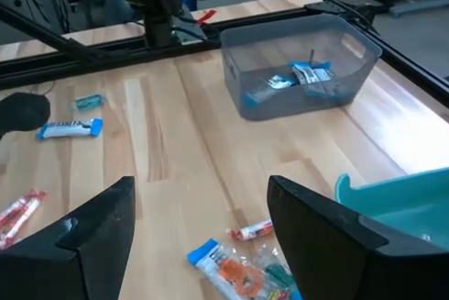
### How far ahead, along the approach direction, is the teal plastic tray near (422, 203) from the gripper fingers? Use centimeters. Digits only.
17.3

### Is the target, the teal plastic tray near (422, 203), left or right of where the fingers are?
right

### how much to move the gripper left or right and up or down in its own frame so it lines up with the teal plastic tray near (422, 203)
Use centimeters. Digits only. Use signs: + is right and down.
(24.2, 11.6)

